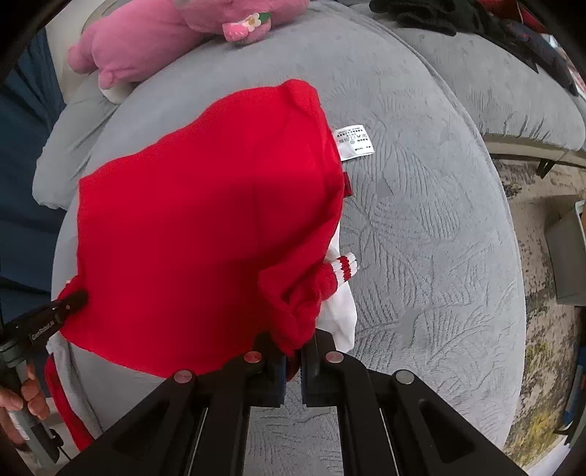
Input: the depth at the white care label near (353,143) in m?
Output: ~0.155 m
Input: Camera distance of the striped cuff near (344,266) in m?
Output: ~0.120 m
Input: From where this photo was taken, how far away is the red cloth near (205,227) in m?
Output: ~0.152 m
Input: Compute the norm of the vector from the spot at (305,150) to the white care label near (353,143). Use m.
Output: ~0.042 m
